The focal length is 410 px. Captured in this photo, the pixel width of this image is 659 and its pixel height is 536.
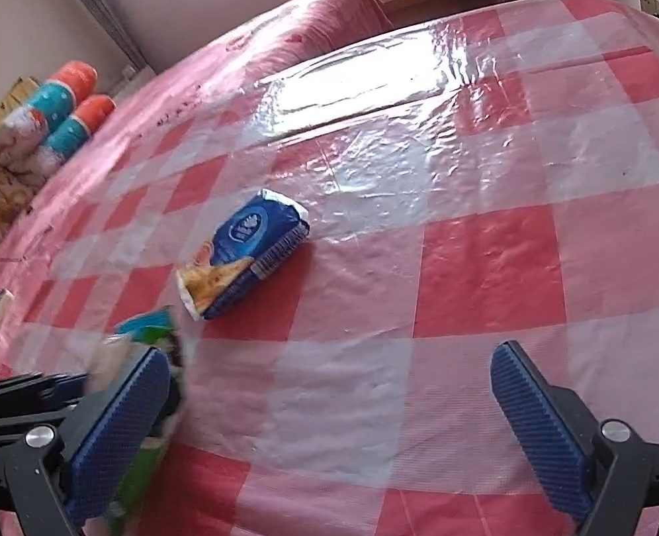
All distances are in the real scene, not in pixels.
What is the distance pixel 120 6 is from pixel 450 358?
3.321 m

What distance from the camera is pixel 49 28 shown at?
2.060m

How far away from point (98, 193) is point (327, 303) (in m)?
0.427

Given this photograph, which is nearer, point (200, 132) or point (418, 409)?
point (418, 409)

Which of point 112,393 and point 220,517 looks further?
point 220,517

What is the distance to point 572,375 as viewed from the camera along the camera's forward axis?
0.109 m

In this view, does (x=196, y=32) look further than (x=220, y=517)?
Yes

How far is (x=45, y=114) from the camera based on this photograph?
1.551 metres

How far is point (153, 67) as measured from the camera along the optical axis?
2.673 metres

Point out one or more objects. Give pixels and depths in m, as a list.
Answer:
- held packet (159, 336): 0.172 m
- biscuit pack (245, 261): 0.197 m
- pink bedspread (264, 42): 0.944 m

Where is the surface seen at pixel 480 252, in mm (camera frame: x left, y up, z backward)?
(-60, 6, -155)

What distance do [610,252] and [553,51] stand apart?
158mm

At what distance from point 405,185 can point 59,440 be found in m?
0.180

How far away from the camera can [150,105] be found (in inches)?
48.80

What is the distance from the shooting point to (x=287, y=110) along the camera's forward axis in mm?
318

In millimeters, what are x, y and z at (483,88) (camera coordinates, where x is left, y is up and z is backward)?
(-92, 105, -213)

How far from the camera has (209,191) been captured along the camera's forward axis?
30.0cm

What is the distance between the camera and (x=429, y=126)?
21.6cm
